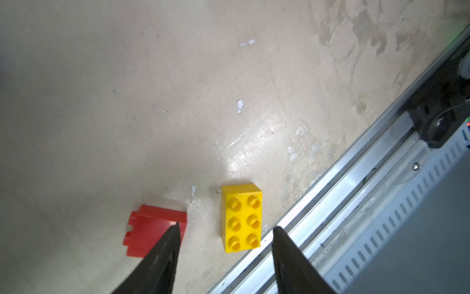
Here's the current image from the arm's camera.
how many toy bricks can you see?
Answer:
two
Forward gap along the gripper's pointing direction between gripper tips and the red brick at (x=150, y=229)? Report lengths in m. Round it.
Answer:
0.02 m.
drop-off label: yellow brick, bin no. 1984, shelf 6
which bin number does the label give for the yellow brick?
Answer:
the label says bin no. 1984.
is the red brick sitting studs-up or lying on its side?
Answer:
lying on its side
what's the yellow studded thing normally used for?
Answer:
it's a toy brick for clicking together with others to build things.
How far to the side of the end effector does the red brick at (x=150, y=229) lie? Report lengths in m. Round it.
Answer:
Left: 0.06 m.
